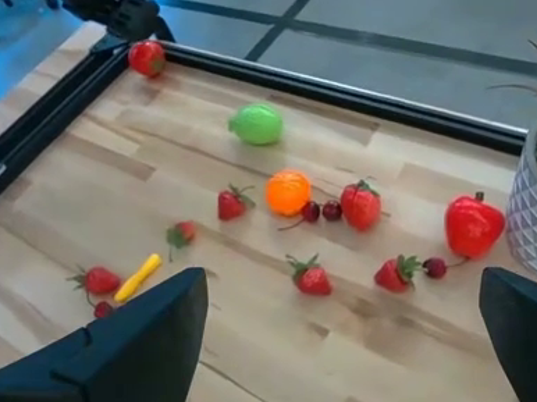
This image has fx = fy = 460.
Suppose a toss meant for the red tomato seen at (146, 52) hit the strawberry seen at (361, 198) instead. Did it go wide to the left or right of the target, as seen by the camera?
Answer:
Right.
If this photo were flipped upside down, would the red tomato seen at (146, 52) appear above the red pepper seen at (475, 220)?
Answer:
No.
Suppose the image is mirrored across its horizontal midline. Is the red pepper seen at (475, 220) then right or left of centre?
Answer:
Right.
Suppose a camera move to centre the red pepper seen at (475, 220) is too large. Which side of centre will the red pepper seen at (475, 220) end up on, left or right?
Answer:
Left.
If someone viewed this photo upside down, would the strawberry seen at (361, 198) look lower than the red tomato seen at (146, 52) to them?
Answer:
No.
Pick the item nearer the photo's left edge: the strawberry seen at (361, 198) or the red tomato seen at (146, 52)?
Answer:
The red tomato.
